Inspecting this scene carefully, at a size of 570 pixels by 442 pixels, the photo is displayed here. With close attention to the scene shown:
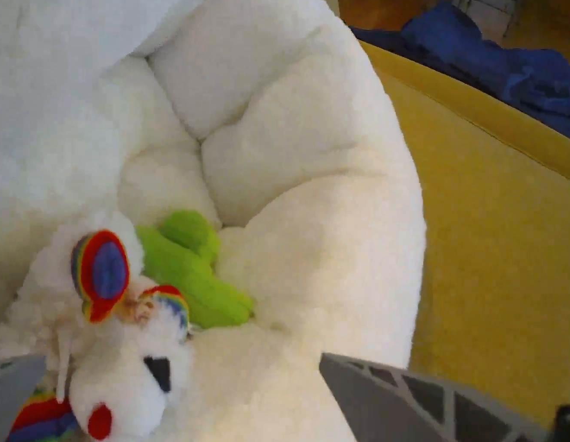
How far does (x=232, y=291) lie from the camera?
23.2cm

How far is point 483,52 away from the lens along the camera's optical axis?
7.748ft

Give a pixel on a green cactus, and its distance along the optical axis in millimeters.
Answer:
(190, 272), 231 millimeters

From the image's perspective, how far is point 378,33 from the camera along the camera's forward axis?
2.408 m

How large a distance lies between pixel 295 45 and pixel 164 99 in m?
0.124

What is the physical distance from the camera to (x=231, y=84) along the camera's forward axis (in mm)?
355

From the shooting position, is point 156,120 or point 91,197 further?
point 156,120

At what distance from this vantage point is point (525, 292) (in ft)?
1.390

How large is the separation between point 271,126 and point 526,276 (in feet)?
0.983

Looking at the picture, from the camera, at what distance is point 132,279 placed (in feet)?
0.517

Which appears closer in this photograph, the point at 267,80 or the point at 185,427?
the point at 185,427

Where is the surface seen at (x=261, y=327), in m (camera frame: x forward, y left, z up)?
(0.214, 0.010, -0.054)

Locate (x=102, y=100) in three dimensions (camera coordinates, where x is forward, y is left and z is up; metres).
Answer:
(0.310, 0.139, 0.097)

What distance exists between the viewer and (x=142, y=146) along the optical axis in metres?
0.328

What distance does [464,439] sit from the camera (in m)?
0.078

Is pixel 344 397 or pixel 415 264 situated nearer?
pixel 344 397

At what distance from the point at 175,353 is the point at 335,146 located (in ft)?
0.659

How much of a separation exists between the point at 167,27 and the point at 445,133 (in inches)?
15.96
